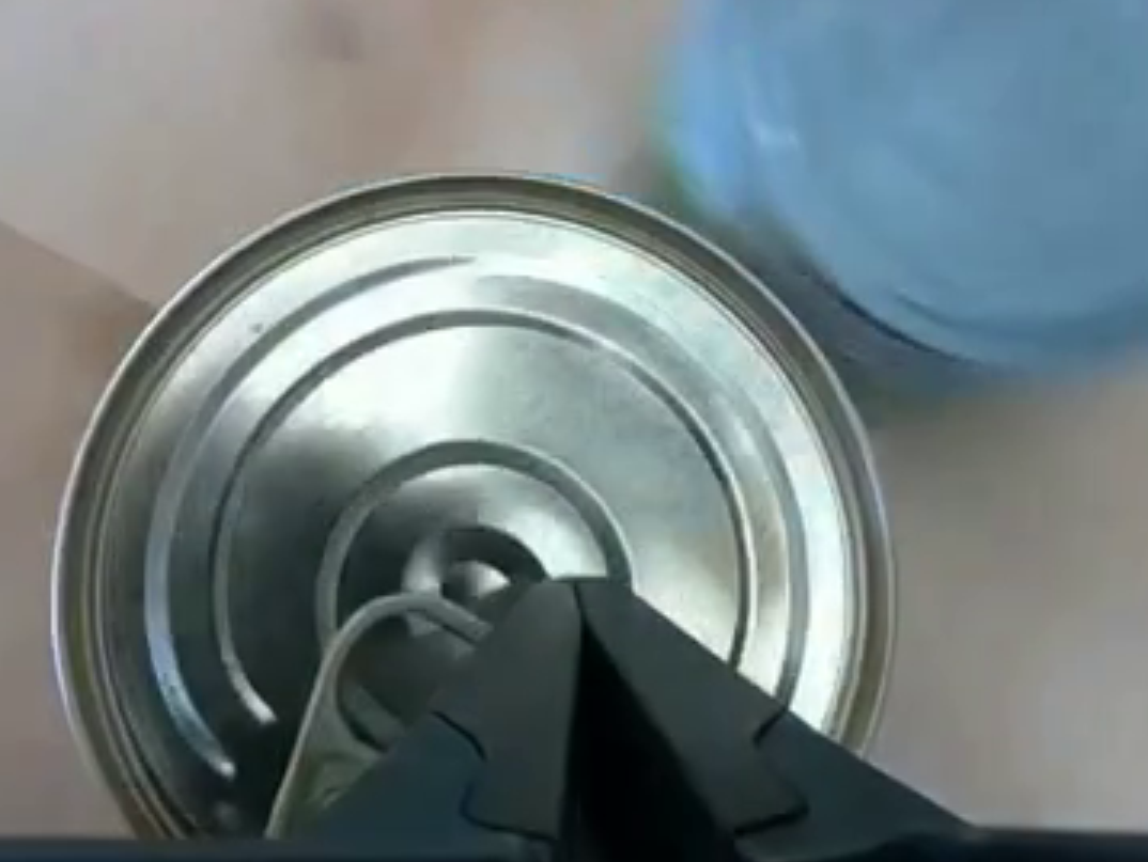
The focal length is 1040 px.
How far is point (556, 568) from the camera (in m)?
0.135
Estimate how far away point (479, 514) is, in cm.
13.4
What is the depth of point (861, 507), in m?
0.135
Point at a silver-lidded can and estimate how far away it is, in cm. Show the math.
Pixel: (472, 392)
Endpoints: (56, 545), (856, 430)
Size in the image = sqrt((856 - 56)^2 + (545 - 430)^2) = 808 px
Physical size: about 10.3 cm
Distance = focal length * physical size / size in the image = 1040 * 10.3 / 808 = 13.3 cm
